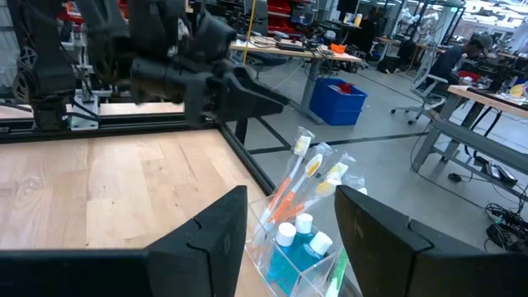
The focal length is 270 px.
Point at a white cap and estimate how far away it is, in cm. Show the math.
Pixel: (322, 242)
Endpoints: (314, 251), (327, 236)
Apparent span = √((327 - 314)² + (251 - 236)²) = 20 px
Actual span ≈ 2.5 cm
Depth = focal length · actual span / apparent span = 270 · 2.5 / 20 = 33.8 cm
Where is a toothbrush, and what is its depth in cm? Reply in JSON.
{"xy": [312, 166], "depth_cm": 33.7}
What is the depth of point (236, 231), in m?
0.082
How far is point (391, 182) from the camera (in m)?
2.276
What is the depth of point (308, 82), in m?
3.196
